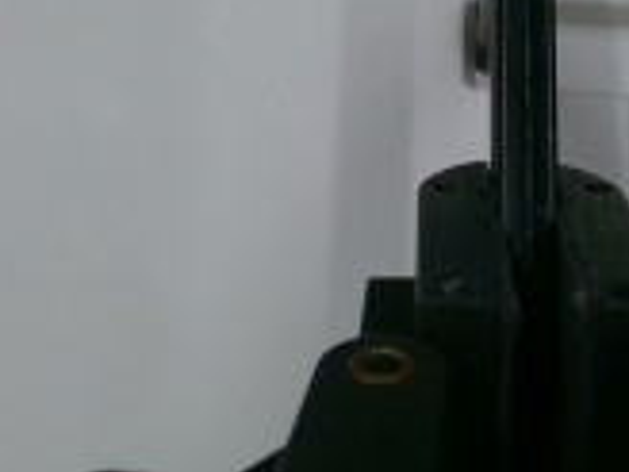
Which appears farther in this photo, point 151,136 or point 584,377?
point 151,136

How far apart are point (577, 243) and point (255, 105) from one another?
0.058 metres

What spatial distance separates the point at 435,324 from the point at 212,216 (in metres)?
0.052

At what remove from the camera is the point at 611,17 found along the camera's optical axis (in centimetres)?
12.8

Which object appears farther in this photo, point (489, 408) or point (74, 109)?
point (74, 109)

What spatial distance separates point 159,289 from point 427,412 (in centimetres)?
6.0

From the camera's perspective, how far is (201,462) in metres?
0.109

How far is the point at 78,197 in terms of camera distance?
120 millimetres

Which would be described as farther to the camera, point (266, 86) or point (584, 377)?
point (266, 86)

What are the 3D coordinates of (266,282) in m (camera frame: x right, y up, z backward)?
(-0.006, -0.006, -0.117)

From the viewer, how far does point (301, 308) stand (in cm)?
11.6

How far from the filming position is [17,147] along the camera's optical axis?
123mm

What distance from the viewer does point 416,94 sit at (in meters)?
0.124

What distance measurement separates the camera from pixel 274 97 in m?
0.124

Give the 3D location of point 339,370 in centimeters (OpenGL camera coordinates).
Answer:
(0.2, -1.1, -7.0)

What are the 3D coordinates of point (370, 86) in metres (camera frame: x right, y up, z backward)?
(0.009, 0.023, -0.124)

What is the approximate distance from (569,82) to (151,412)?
78 millimetres

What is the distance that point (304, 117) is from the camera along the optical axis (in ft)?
0.404

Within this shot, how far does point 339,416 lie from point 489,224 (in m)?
0.033

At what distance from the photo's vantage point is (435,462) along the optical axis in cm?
5.9

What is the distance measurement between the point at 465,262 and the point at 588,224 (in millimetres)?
15
